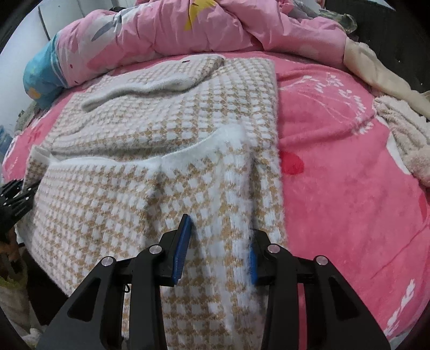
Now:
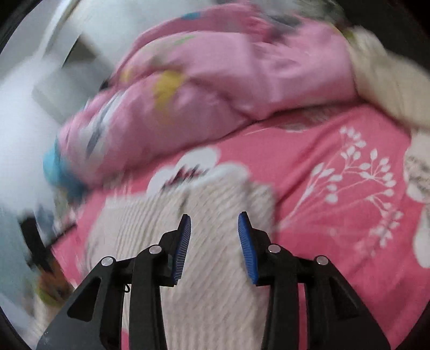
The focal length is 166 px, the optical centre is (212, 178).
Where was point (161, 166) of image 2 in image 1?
[163, 61]
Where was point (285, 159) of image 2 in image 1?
[282, 67]
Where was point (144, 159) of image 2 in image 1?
[146, 56]
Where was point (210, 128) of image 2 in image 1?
[223, 41]
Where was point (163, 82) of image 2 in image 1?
out of view
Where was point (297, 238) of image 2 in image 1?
[295, 97]
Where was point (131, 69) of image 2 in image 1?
out of view
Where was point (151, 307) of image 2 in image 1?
on the gripper
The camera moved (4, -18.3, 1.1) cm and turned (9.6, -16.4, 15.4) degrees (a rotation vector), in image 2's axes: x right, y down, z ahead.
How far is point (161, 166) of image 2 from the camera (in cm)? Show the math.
Same point in image 1: (163, 61)
Lens distortion: too large to triangulate
Depth by eye ≈ 41.3 cm
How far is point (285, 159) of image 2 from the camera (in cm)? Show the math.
Same point in image 1: (282, 67)
Lens distortion: too large to triangulate
Depth by eye ≈ 23.3 cm
